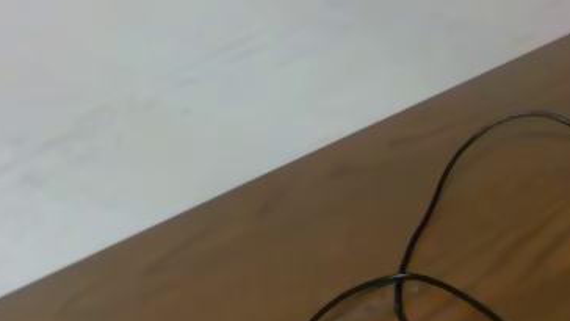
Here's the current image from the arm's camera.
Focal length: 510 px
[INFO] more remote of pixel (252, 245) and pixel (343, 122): pixel (343, 122)
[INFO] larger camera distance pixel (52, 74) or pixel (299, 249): pixel (52, 74)
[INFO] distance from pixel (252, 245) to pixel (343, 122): 20.1 cm
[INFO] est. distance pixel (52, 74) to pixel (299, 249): 31.6 cm
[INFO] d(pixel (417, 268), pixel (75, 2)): 41.5 cm
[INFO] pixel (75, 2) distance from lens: 52.6 cm
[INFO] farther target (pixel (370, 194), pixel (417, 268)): pixel (370, 194)
